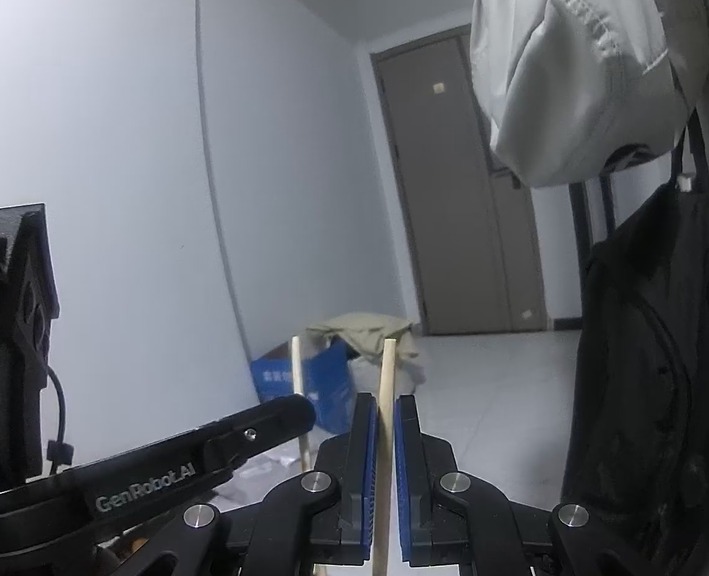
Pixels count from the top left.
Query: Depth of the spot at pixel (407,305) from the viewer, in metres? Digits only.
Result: 2.452
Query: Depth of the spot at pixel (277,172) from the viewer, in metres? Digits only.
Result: 1.567
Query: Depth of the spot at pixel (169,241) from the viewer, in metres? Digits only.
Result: 1.104
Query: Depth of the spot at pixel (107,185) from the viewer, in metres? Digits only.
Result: 0.921
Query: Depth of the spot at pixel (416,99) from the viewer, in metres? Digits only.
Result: 2.188
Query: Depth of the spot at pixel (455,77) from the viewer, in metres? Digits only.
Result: 2.027
